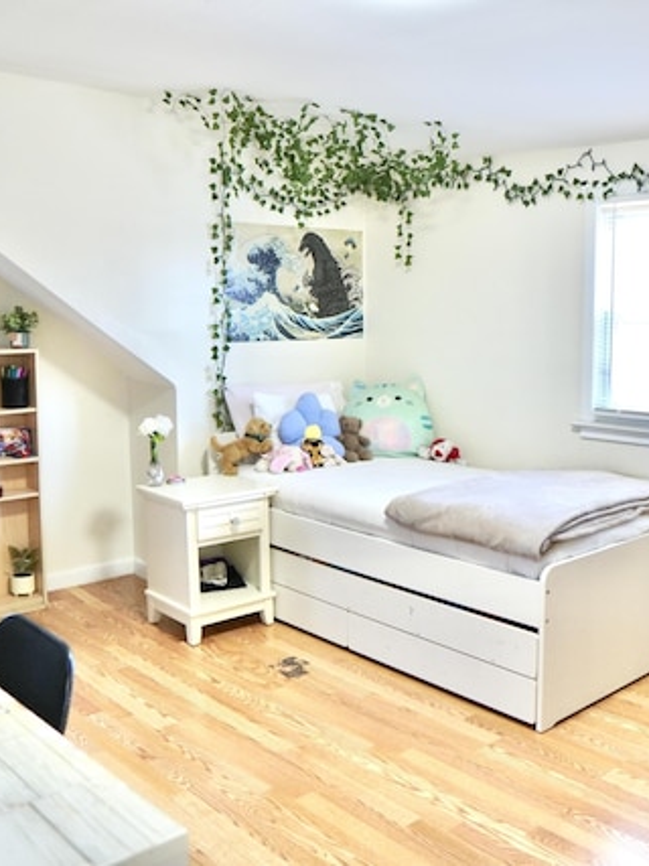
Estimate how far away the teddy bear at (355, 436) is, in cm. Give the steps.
Edge pixels: (350, 415), (356, 461)
True size ≈ 22.3 cm
Size in pixels = √((356 − 350)² + (461 − 415)²) = 46 px
Focal length ≈ 920 px
Distance = focal length × true size / size in pixels = 920 × 22.3 / 46 = 446.0 cm
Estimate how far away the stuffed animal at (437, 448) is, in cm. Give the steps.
Edge pixels: (422, 448), (461, 456)
True size ≈ 19.3 cm
Size in pixels = √((461 − 422)² + (456 − 448)²) = 40 px
Distance = focal length × true size / size in pixels = 920 × 19.3 / 40 = 443.9 cm
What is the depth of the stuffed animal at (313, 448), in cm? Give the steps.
Edge pixels: (310, 424), (315, 467)
True size ≈ 20.4 cm
Size in pixels = √((315 − 310)² + (467 − 424)²) = 43 px
Distance = focal length × true size / size in pixels = 920 × 20.4 / 43 = 436.5 cm
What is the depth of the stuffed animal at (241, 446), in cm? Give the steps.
Edge pixels: (210, 458), (271, 429)
True size ≈ 30.8 cm
Size in pixels = √((271 − 210)² + (458 − 429)²) = 68 px
Distance = focal length × true size / size in pixels = 920 × 30.8 / 68 = 416.7 cm
